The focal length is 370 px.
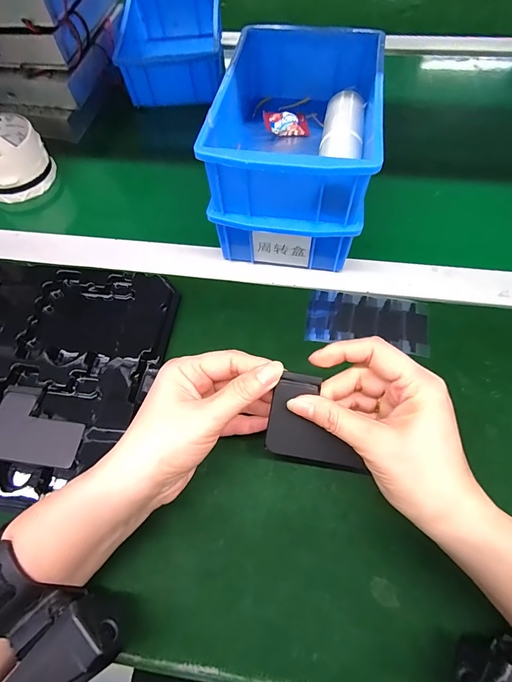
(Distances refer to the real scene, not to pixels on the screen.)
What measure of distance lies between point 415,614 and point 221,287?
299 mm

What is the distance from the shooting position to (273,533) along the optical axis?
0.853 feet

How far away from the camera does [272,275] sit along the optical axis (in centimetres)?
36.9

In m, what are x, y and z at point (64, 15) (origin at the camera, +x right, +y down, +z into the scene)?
(-0.219, -0.372, 0.420)

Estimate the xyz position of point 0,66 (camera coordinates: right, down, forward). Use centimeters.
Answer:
(-31.1, -33.5, 45.0)

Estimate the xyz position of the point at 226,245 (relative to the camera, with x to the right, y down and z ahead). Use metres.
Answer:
(-0.029, -0.093, 0.358)

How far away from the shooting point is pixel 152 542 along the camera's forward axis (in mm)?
265

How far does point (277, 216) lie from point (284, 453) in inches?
7.59

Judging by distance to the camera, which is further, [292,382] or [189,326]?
[189,326]

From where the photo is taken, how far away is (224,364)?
24.8 centimetres

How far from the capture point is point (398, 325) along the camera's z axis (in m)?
0.336

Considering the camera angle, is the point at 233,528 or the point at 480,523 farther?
the point at 233,528

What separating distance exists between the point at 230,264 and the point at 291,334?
3.95 inches

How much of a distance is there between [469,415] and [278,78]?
38.0 cm

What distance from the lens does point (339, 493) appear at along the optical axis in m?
0.273

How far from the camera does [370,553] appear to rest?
0.833 ft

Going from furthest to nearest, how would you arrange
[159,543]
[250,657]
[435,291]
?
[435,291] → [159,543] → [250,657]

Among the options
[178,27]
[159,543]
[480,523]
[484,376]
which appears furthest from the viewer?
[178,27]

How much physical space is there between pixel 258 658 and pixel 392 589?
9.6cm

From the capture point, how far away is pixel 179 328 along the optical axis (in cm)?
34.4

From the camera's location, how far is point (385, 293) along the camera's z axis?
1.160ft

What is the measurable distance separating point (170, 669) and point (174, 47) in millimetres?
790

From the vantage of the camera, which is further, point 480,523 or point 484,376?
point 484,376
